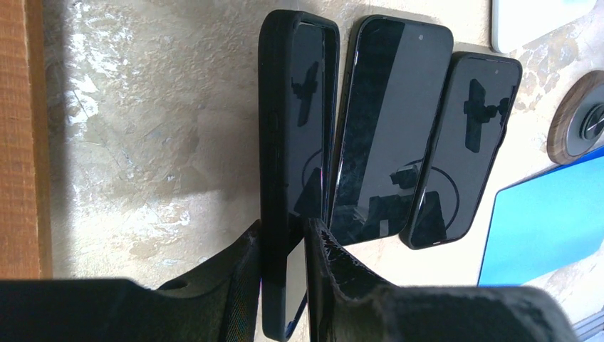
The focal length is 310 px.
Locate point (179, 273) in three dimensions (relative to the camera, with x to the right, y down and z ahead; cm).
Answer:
(-7.3, 5.8, 17.5)

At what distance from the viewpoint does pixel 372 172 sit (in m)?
0.198

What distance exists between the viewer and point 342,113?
17.7 cm

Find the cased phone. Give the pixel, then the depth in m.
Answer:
(295, 121), 0.131 m

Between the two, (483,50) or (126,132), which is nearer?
(126,132)

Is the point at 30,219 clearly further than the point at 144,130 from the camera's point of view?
No

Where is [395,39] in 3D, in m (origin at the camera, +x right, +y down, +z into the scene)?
(0.049, -0.074, 0.169)

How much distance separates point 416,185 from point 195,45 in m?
0.168

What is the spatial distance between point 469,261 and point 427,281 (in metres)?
0.058

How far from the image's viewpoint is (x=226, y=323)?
2.68 inches

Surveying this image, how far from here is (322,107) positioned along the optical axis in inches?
5.93

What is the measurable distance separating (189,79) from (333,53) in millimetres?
70

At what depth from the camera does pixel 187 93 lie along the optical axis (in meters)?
0.143

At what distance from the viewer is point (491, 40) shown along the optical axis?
21.4cm

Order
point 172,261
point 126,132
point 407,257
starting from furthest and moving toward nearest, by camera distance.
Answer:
1. point 407,257
2. point 172,261
3. point 126,132

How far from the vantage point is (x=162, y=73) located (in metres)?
0.135

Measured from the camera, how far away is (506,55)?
223 mm

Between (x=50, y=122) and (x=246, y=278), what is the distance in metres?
0.106
